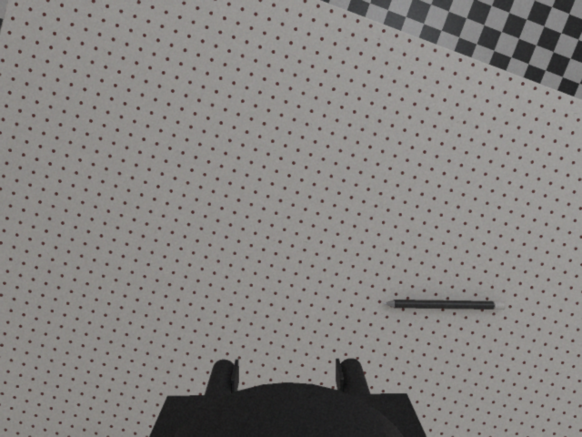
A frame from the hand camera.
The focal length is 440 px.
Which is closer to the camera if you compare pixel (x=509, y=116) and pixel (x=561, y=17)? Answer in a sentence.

Pixel (x=509, y=116) is closest.

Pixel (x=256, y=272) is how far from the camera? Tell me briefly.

Somewhere near 40.2cm.

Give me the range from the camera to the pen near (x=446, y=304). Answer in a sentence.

It's roughly 40.2cm from the lens.

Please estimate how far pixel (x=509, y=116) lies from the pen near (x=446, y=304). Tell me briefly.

Estimated: 17.8cm.

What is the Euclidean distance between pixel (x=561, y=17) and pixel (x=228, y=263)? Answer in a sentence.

It comes to 122.1cm.

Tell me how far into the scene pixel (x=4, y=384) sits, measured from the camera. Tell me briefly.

Approximately 41.4cm.

